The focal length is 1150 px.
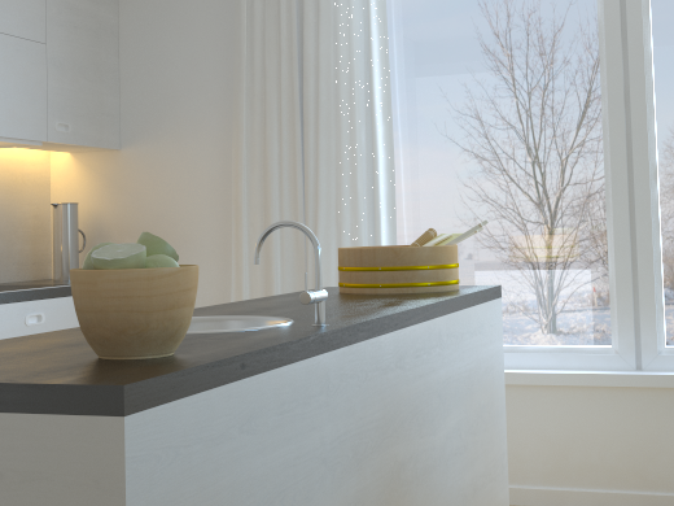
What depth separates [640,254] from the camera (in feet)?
15.3

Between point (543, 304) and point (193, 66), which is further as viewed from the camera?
point (193, 66)

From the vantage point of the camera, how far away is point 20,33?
463cm

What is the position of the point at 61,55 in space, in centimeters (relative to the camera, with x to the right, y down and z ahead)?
(-120, -86, 492)

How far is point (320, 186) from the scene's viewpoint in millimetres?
4921

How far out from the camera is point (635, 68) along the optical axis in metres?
4.64

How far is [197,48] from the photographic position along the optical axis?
17.2 ft

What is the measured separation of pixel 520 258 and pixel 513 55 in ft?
2.83

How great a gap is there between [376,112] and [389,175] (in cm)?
28

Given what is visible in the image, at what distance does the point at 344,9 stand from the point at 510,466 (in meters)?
2.04

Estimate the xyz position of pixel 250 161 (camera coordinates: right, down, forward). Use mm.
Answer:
(-384, -408, 5094)

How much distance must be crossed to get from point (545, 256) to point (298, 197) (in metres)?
1.08

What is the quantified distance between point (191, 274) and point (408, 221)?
324cm

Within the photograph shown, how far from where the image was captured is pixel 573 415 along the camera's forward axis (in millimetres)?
4708

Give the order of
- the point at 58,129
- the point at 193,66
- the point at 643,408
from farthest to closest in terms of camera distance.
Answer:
the point at 193,66 > the point at 58,129 > the point at 643,408

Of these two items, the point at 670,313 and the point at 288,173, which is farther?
the point at 288,173

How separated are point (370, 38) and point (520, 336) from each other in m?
1.42

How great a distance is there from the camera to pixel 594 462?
4.69 metres

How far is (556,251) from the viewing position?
4.80m

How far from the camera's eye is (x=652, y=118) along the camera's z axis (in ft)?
15.2

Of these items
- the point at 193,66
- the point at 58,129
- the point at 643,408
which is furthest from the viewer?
the point at 193,66

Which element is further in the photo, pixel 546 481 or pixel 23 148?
pixel 23 148

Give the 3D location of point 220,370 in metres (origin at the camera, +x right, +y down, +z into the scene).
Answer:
(-0.18, 0.18, 1.76)
